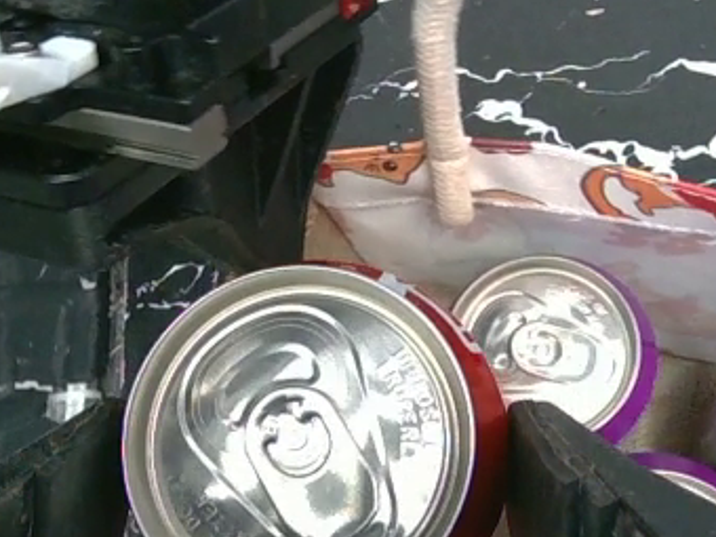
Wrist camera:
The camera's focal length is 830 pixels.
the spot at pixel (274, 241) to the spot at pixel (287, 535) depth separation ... 9 cm
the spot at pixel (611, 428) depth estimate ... 22 cm
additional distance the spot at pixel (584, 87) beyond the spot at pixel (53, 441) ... 26 cm
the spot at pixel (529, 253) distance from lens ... 25 cm
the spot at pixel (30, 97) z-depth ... 12 cm
